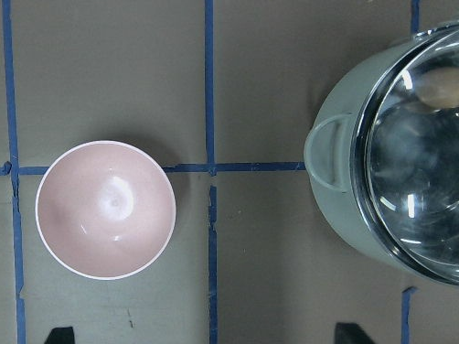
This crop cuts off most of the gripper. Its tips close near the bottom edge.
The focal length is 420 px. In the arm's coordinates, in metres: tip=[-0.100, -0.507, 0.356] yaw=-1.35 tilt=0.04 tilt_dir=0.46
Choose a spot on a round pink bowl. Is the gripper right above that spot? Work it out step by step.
Round pink bowl: pixel (106, 209)
Spot straight below the gripper: (182, 211)
Error right in the image ≈ -0.092 m
Error up in the image ≈ 0.004 m
Image right, in the arm's axes = (cos(yaw), sin(yaw)) = (cos(-1.35), sin(-1.35)) = (0.219, -0.976)
Image up, in the arm's axes = (-sin(yaw), cos(yaw)) = (0.976, 0.219)
Move = error right · image right + error up · image up = -0.092 · (0.219, -0.976) + 0.004 · (0.976, 0.219) = (-0.016, 0.091) m
Goal = tip + move = (-0.100, -0.507) + (-0.016, 0.091) = (-0.116, -0.416) m
Distance to move = √((-0.016)² + 0.091²) = 0.092 m
Lined up (within 0.02 m)? 0.092 ≥ 0.02, so no
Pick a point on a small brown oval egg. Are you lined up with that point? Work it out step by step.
Small brown oval egg: pixel (437, 86)
Spot straight below the gripper: (182, 211)
Error right in the image ≈ 0.261 m
Error up in the image ≈ 0.137 m
Image right, in the arm's axes = (cos(yaw), sin(yaw)) = (cos(-1.35), sin(-1.35)) = (0.219, -0.976)
Image up, in the arm's axes = (-sin(yaw), cos(yaw)) = (0.976, 0.219)
Move = error right · image right + error up · image up = 0.261 · (0.219, -0.976) + 0.137 · (0.976, 0.219) = (0.191, -0.225) m
Goal = tip + move = (-0.100, -0.507) + (0.191, -0.225) = (0.091, -0.732) m
Distance to move = √(0.191² + (-0.225)²) = 0.295 m
Lined up (within 0.02 m)? 0.295 ≥ 0.02, so no
